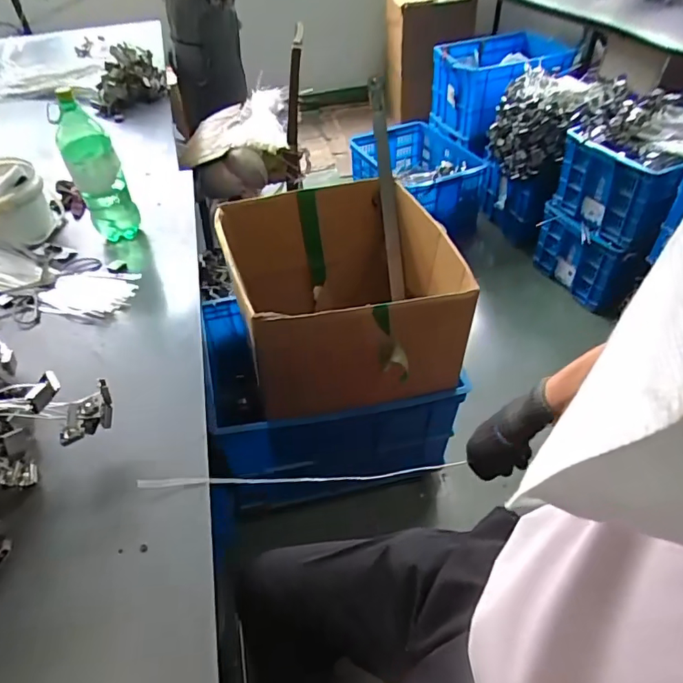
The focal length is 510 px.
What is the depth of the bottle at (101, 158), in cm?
104.3
